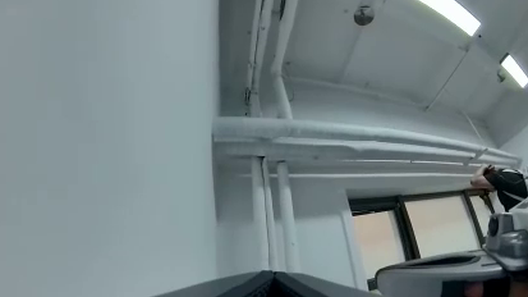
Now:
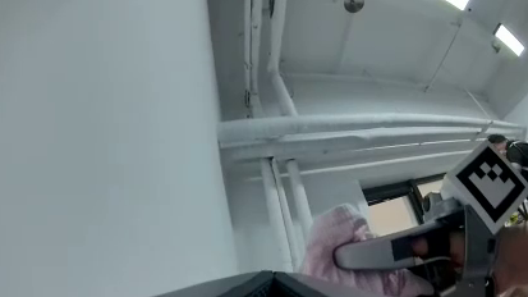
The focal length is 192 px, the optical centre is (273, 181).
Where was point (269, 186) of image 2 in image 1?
[257, 185]
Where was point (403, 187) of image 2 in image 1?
[390, 202]
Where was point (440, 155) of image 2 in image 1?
[430, 175]
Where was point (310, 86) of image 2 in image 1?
[311, 92]
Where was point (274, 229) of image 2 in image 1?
[256, 227]
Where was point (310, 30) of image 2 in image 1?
[317, 37]
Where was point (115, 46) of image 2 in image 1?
[119, 39]
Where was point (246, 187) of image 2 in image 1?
[234, 183]
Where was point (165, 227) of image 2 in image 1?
[145, 206]
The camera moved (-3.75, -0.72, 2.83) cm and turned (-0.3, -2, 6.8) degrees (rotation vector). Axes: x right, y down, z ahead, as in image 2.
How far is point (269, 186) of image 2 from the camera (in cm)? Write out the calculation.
In image 1: (257, 185)
Lens distortion: small
Without the rotation = (257, 185) rotated by (0.3, 2, -6.8) degrees = (264, 185)
Parallax in x = 264 - 269 = -5 px, too small to triangulate
Depth: about 132.7 cm
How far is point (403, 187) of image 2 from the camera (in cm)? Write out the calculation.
In image 1: (390, 202)
Lens distortion: too large to triangulate
Depth: about 201.1 cm
